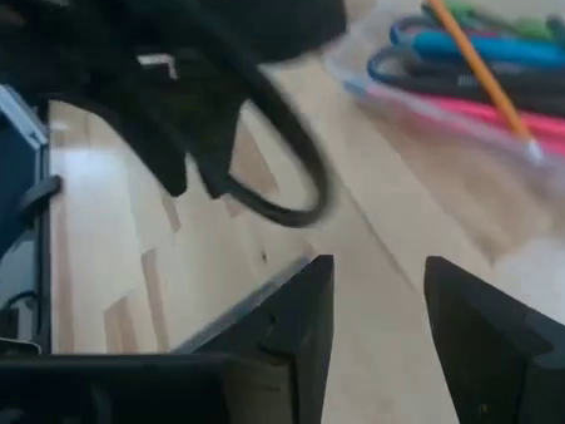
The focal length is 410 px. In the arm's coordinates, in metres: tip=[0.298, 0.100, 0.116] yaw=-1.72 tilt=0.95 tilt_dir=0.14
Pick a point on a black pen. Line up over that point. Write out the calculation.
Black pen: at (529, 88)
Spot straight below the gripper: (455, 355)
Offset right in the image ≈ 0.069 m
Offset up in the image ≈ 0.154 m
Image right, in the arm's axes = (cos(yaw), sin(yaw)) = (cos(-1.72), sin(-1.72)) = (-0.149, -0.989)
Image up, in the arm's axes = (-sin(yaw), cos(yaw)) = (0.989, -0.149)
Move = offset right × image right + offset up × image up = 0.069 × (-0.149, -0.989) + 0.154 × (0.989, -0.149) = (0.142, -0.091) m
Goal = tip + move = (0.298, 0.100) + (0.142, -0.091) = (0.440, 0.009) m
Length of the move = √(0.142² + (-0.091)²) = 0.169 m
Lined up before the move (within 0.02 m)? 0.169 ≥ 0.02, so no
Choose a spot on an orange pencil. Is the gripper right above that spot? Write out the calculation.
Orange pencil: at (479, 59)
Spot straight below the gripper: (455, 355)
Offset right in the image ≈ 0.044 m
Offset up in the image ≈ 0.180 m
Image right, in the arm's axes = (cos(yaw), sin(yaw)) = (cos(-1.72), sin(-1.72)) = (-0.149, -0.989)
Image up, in the arm's axes = (-sin(yaw), cos(yaw)) = (0.989, -0.149)
Move = offset right × image right + offset up × image up = 0.044 × (-0.149, -0.989) + 0.180 × (0.989, -0.149) = (0.171, -0.070) m
Goal = tip + move = (0.298, 0.100) + (0.171, -0.070) = (0.469, 0.030) m
Length of the move = √(0.171² + (-0.070)²) = 0.185 m
Lined up (within 0.02 m)? 0.185 ≥ 0.02, so no
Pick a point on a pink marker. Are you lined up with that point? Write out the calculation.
Pink marker: at (529, 121)
Spot straight below the gripper: (455, 355)
Offset right in the image ≈ 0.064 m
Offset up in the image ≈ 0.129 m
Image right, in the arm's axes = (cos(yaw), sin(yaw)) = (cos(-1.72), sin(-1.72)) = (-0.149, -0.989)
Image up, in the arm's axes = (-sin(yaw), cos(yaw)) = (0.989, -0.149)
Move = offset right × image right + offset up × image up = 0.064 × (-0.149, -0.989) + 0.129 × (0.989, -0.149) = (0.118, -0.083) m
Goal = tip + move = (0.298, 0.100) + (0.118, -0.083) = (0.416, 0.017) m
Length of the move = √(0.118² + (-0.083)²) = 0.144 m
Lined up (within 0.02 m)? 0.144 ≥ 0.02, so no
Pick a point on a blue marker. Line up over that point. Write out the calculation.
Blue marker: at (505, 49)
Spot straight below the gripper: (455, 355)
Offset right in the image ≈ 0.062 m
Offset up in the image ≈ 0.187 m
Image right, in the arm's axes = (cos(yaw), sin(yaw)) = (cos(-1.72), sin(-1.72)) = (-0.149, -0.989)
Image up, in the arm's axes = (-sin(yaw), cos(yaw)) = (0.989, -0.149)
Move = offset right × image right + offset up × image up = 0.062 × (-0.149, -0.989) + 0.187 × (0.989, -0.149) = (0.176, -0.089) m
Goal = tip + move = (0.298, 0.100) + (0.176, -0.089) = (0.474, 0.011) m
Length of the move = √(0.176² + (-0.089)²) = 0.197 m
Lined up before the move (within 0.02 m)? 0.197 ≥ 0.02, so no
